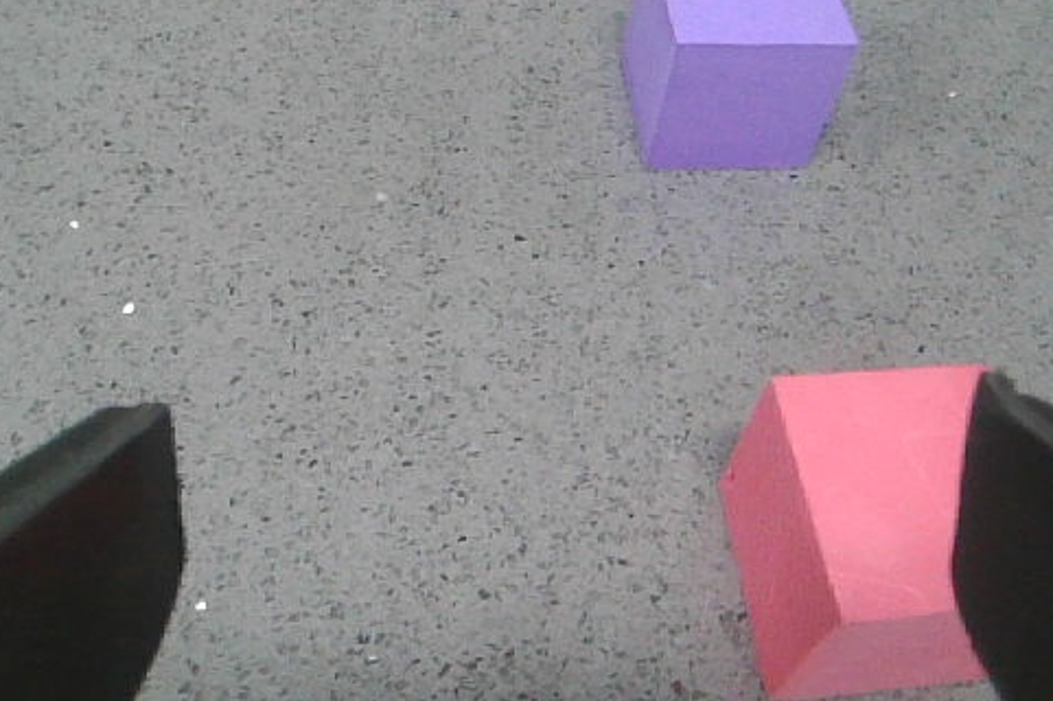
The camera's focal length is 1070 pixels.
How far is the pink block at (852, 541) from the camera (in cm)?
26.1
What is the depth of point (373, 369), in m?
0.32
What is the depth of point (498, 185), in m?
0.37
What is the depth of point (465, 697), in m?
0.26
